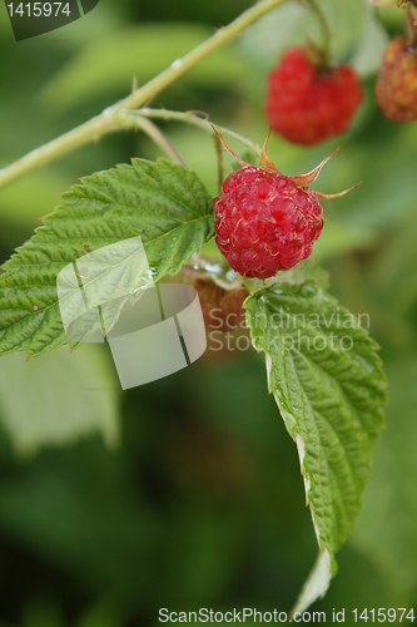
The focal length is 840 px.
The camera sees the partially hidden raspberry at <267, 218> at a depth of four inches.
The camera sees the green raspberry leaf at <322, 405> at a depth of five inches.
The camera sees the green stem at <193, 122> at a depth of five inches.
